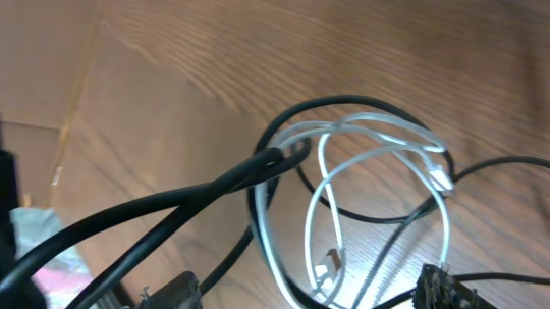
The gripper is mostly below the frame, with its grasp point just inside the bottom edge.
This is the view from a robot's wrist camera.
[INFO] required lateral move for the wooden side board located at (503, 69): right
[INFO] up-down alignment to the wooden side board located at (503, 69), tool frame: up by 44 millimetres
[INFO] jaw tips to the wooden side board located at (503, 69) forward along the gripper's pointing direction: 208 millimetres
